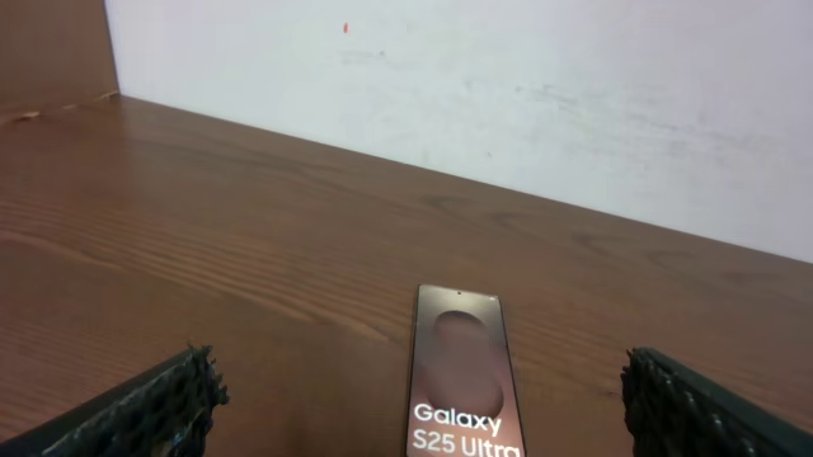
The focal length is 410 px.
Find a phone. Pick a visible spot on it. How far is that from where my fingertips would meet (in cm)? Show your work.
Where the fingertips would meet: pixel (405, 375), depth: about 9.5 cm
Phone: pixel (464, 423), depth: about 26.0 cm
Ahead = object depth - fingertip depth = 26.0 - 9.5 = 16.5 cm
Right of the fingertips: about 3.6 cm
Down from the fingertips: about 8.9 cm
Straight-line distance = sqrt(ahead^2 + right^2 + down^2) = sqrt(16.5^2 + 3.6^2 + 8.9^2) = 19.1 cm
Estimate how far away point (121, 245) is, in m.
0.353
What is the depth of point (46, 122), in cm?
51.7
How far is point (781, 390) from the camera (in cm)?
35.8
